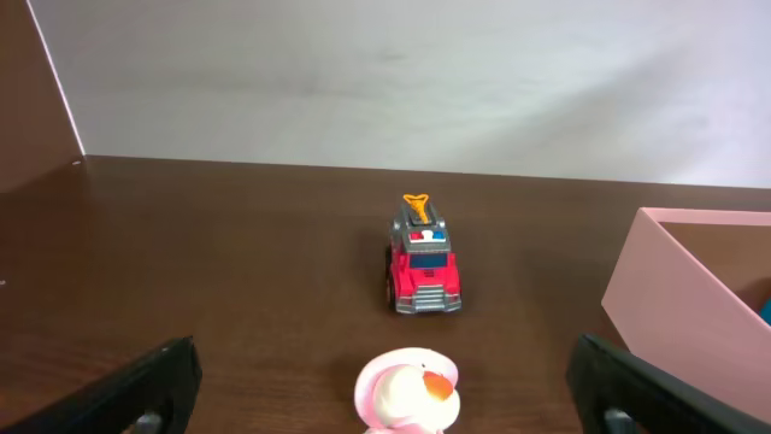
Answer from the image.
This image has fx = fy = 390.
**Question:** Working up from the photo's lower edge, would the duck at (405, 393) be met sooner than the truck at (422, 269)?
**Answer:** Yes.

**Question:** If the image is revealed gradually from the bottom up, which of the duck at (405, 393) or the truck at (422, 269) appears first?
**Answer:** The duck.

**Question:** Flicking between left and right images of a stereo camera here, which would appear to jump less: the truck at (422, 269) or the duck at (405, 393)?
**Answer:** The truck.

